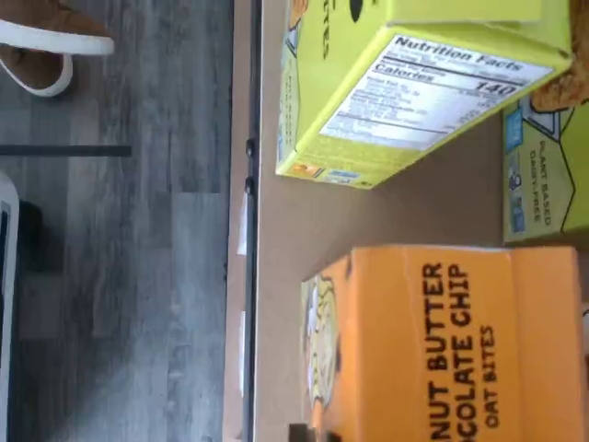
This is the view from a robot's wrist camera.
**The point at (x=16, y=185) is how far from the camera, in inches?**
37.4 inches, roughly.

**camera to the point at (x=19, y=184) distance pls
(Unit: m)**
About 0.951 meters.

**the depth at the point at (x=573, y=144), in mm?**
230 millimeters, roughly.

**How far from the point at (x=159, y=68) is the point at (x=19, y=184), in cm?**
~31.5 centimeters

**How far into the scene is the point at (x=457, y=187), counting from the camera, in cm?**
Estimated at 28.0 centimeters.

